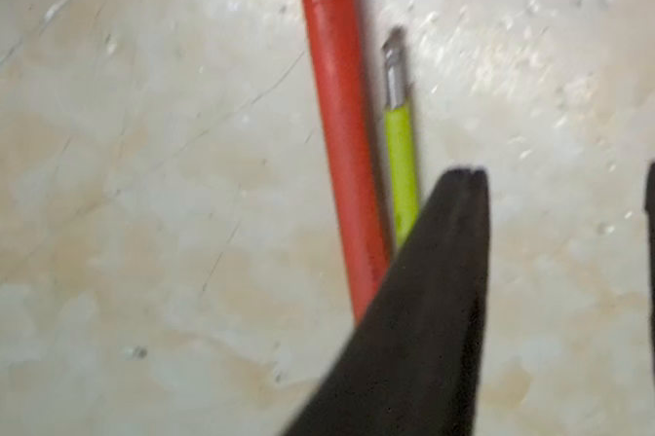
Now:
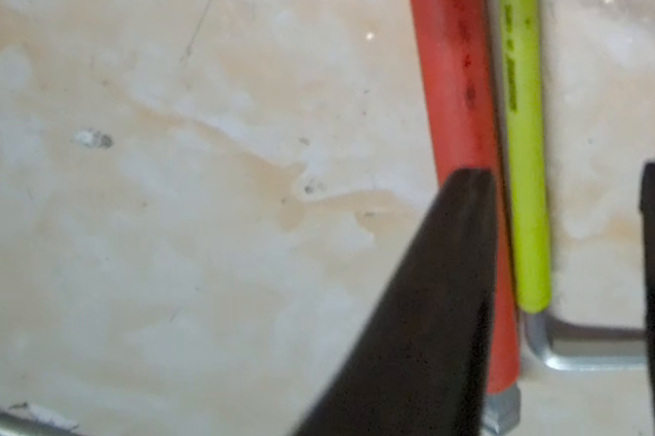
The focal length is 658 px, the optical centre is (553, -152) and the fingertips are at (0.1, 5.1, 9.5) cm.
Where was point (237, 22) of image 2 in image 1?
[236, 269]
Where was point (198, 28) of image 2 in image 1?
[211, 274]
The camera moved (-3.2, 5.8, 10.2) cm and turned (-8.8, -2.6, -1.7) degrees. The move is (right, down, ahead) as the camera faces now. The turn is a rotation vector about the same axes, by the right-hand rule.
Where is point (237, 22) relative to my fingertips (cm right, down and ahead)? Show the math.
Same point in image 1: (236, 269)
Lens distortion: small, but non-square pixels can throw off triangulation
Depth by eye ~ 13.5 cm
Right of the camera ~ -6.5 cm
Down from the camera ~ 3.3 cm
From the fingertips = (right, down, depth) - fingertips = (-6.5, 3.3, 13.5) - (0.1, 5.1, 9.5) = (-6.6, -1.8, 4.0) cm
Between the fingers? no
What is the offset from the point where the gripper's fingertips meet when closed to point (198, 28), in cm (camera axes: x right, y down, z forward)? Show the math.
Same point in image 1: (211, 274)
Lens distortion: small, but non-square pixels can throw off triangulation
Depth by eye ~ 13.6 cm
Right of the camera ~ -7.4 cm
Down from the camera ~ 3.5 cm
From the fingertips = (right, down, depth) - fingertips = (-7.4, 3.5, 13.6) - (0.1, 5.1, 9.5) = (-7.5, -1.6, 4.1) cm
Between the fingers? no
